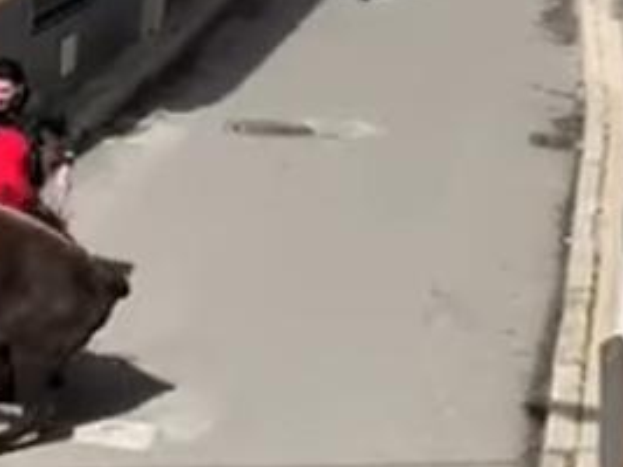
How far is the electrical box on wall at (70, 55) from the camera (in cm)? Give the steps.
Endpoints: (69, 33), (67, 77)
True size ≈ 33.7 cm
Size in the image = √((69 - 67)² + (77 - 33)²) = 44 px
Focal length ≈ 2160 px
Depth = focal length × true size / size in the image = 2160 × 33.7 / 44 = 1654.4 cm
